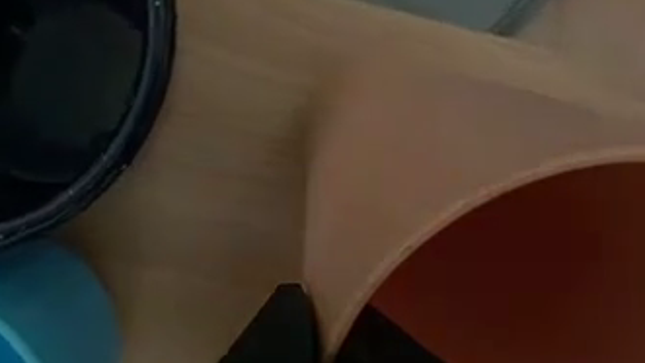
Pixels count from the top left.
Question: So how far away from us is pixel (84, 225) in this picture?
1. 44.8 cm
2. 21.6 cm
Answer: 2. 21.6 cm

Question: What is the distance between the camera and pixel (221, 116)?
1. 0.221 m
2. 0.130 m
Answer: 1. 0.221 m

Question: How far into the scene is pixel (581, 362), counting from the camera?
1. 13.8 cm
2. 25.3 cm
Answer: 1. 13.8 cm

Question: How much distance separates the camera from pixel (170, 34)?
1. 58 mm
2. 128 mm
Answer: 2. 128 mm

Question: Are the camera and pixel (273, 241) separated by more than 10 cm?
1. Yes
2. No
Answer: 1. Yes

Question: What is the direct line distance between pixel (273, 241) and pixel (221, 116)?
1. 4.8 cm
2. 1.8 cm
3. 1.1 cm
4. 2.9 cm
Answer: 1. 4.8 cm

